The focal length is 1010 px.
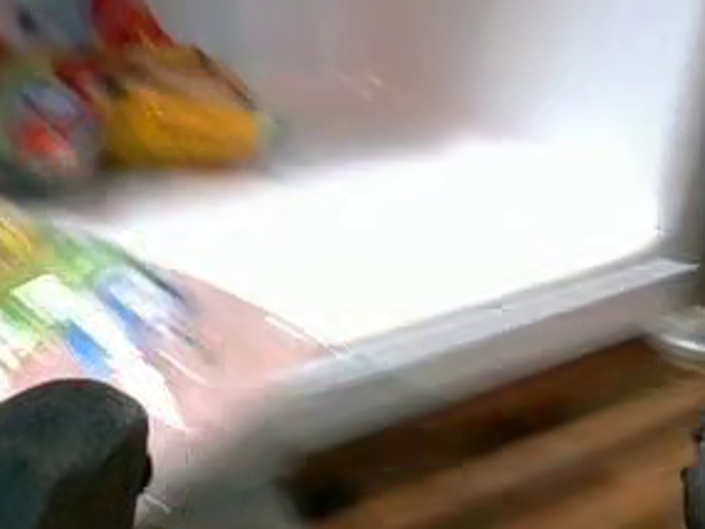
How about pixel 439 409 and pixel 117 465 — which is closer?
pixel 117 465

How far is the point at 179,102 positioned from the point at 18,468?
0.284 metres

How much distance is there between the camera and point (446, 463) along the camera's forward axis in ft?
0.914

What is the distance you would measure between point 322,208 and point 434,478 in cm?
10.6

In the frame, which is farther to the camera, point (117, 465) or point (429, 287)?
point (429, 287)

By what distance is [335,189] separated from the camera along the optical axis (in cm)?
35.1

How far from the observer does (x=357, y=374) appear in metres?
0.262

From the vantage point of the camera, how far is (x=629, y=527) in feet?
0.875

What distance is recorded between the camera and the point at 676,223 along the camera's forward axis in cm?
32.1

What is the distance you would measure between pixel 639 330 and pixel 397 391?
98mm

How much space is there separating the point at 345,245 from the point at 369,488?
83 millimetres

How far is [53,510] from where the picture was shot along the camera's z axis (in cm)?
7.0

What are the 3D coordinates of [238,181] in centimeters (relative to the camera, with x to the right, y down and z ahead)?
(-4.0, -2.8, 35.4)

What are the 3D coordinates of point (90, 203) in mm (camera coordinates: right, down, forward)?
(-86, -19, 330)

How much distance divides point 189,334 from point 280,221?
0.128 metres

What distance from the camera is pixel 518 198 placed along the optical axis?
1.128ft

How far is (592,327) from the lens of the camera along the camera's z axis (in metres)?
0.311

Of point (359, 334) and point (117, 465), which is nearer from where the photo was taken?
point (117, 465)

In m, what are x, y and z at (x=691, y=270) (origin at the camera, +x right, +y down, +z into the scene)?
(0.109, 0.003, 0.324)

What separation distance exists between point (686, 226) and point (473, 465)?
0.355ft

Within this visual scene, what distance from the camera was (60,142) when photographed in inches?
12.63
